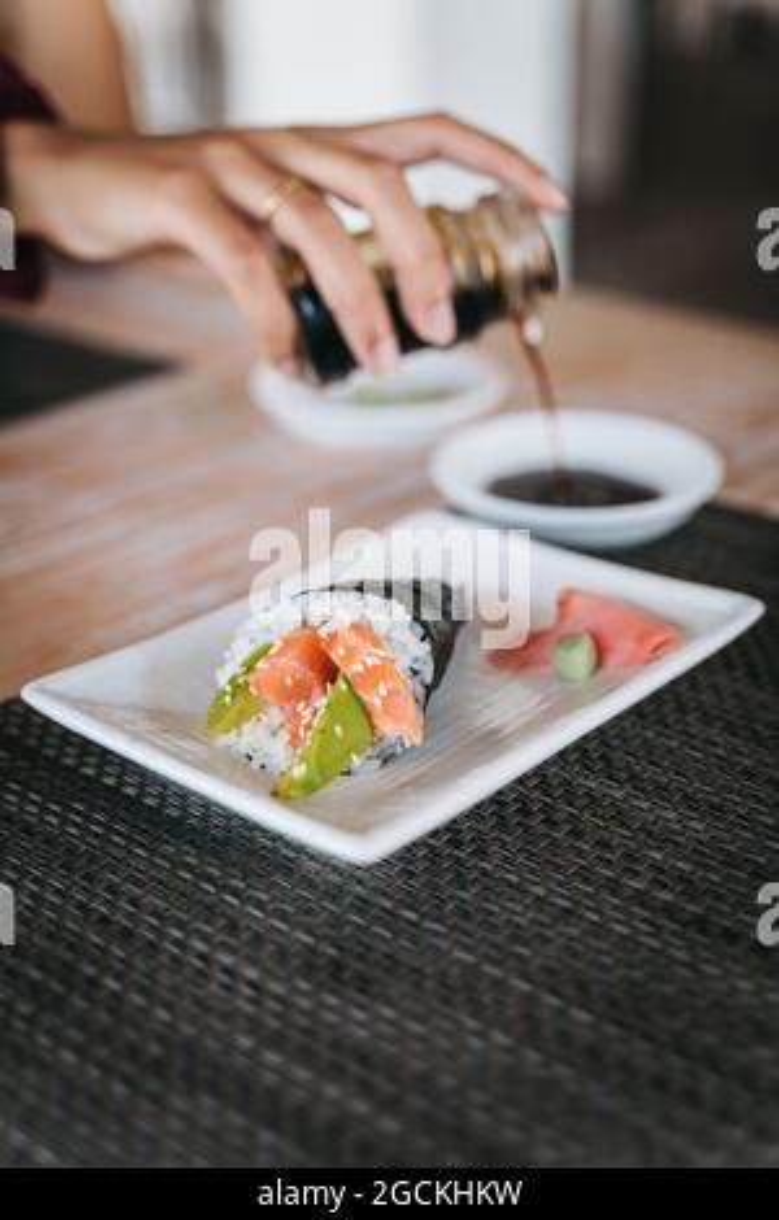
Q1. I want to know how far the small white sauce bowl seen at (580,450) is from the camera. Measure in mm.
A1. roughly 872 mm

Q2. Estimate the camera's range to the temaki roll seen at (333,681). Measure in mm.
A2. roughly 641 mm

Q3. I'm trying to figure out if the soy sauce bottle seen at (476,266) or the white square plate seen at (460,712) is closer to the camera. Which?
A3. the white square plate

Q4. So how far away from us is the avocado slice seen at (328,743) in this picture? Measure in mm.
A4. roughly 623 mm

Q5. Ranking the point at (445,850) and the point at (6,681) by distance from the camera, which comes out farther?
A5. the point at (6,681)

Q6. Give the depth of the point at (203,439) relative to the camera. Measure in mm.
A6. roughly 943 mm

